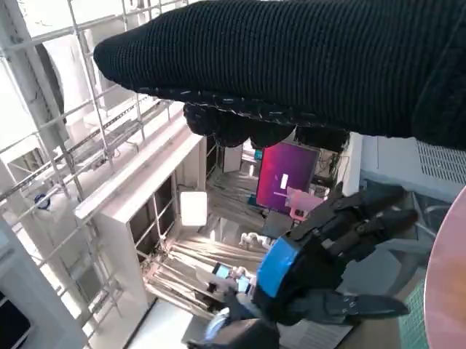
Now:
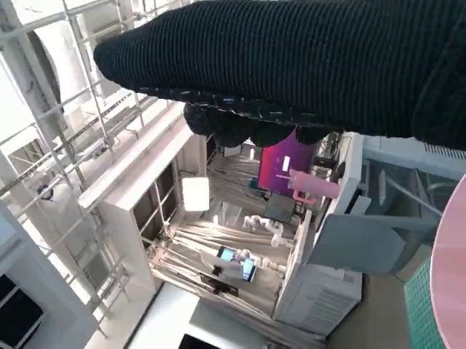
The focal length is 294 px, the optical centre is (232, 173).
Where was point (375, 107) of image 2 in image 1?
on the gripper
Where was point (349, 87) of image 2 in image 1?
on the gripper
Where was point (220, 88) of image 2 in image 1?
on the gripper
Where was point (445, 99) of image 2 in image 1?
on the gripper
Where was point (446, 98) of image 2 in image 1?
on the gripper
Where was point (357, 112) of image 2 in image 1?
on the gripper
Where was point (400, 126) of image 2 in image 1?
on the gripper
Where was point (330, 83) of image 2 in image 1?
on the gripper
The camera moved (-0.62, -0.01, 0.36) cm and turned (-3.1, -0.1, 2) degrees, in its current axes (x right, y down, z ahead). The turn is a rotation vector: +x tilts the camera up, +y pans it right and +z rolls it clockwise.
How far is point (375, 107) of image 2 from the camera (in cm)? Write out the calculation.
Same point in image 1: it moves with the camera, so can't triangulate
Estimated depth ≈ 6.5 cm
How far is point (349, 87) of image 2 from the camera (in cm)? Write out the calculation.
Same point in image 1: it moves with the camera, so can't triangulate
Estimated depth ≈ 6.5 cm
